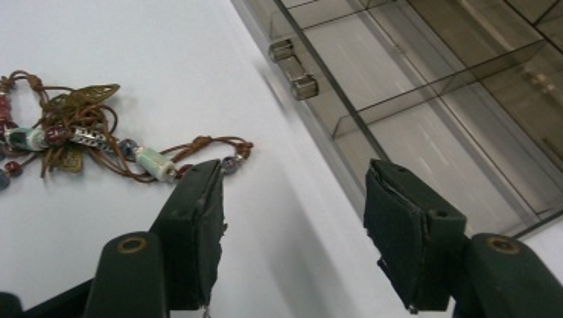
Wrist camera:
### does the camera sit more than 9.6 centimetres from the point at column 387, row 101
yep

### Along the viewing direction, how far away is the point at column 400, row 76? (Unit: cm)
Estimated at 19 centimetres.

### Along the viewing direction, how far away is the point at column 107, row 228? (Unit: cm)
I'd say 13 centimetres.

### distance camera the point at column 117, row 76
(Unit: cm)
Roughly 17 centimetres from the viewpoint.

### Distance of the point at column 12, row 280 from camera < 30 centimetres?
yep

